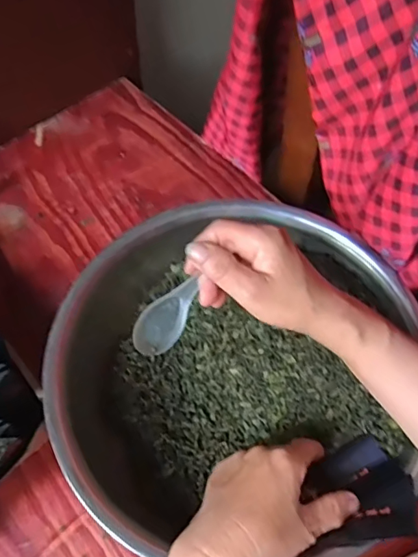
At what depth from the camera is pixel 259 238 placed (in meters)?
0.364

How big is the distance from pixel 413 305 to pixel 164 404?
10.30 inches

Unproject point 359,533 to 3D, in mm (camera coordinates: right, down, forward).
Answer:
(119, 201, 392)

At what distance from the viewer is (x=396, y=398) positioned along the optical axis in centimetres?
38.0

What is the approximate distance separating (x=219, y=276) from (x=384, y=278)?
7.99 inches

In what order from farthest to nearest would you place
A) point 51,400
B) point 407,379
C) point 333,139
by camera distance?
point 333,139
point 51,400
point 407,379

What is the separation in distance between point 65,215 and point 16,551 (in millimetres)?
365

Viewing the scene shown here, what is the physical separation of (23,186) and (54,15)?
271 millimetres

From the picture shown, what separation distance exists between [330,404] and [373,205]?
0.600 feet

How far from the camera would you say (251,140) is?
1.911 feet

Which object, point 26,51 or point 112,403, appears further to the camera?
point 26,51

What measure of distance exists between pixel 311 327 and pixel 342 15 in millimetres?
231

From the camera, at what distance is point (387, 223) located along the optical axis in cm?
43.6

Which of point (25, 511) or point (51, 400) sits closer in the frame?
point (51, 400)

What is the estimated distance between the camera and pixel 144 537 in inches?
14.83

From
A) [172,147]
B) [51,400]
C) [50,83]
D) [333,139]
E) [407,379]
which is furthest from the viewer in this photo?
[50,83]

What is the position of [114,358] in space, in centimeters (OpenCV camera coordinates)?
(-9.4, 8.0, 50.6)

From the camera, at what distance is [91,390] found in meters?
0.472

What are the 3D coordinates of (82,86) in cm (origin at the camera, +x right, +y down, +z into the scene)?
(-19.1, -29.1, 76.7)

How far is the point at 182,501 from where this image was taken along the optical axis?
1.460 feet

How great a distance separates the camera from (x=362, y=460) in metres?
0.435

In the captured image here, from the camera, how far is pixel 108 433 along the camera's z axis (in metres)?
0.463

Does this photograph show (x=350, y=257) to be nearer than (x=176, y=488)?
No
